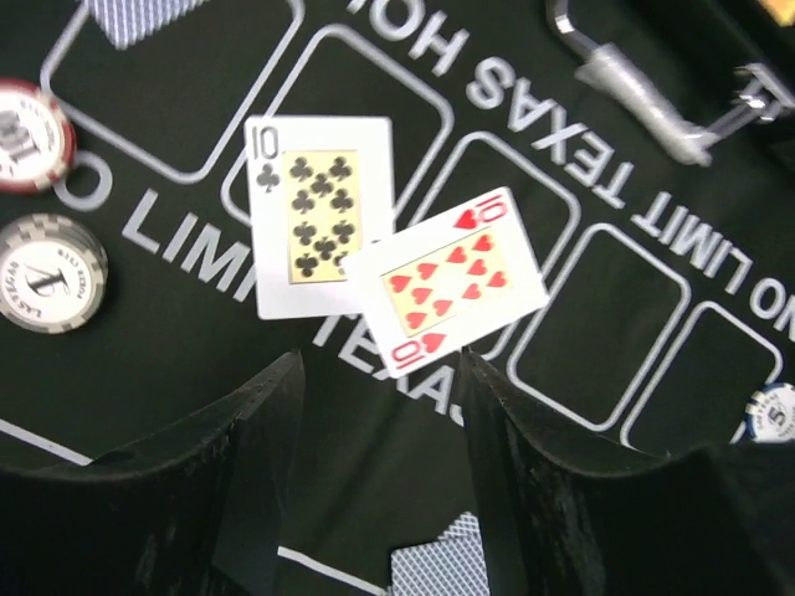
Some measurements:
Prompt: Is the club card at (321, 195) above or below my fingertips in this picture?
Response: In the picture, the club card at (321, 195) is above the fingertips.

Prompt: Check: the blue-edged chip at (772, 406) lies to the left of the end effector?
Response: nope

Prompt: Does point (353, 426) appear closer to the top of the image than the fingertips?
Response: Nope.

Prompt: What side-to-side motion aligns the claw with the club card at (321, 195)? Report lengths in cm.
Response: Probably 2.9 centimetres to the left.

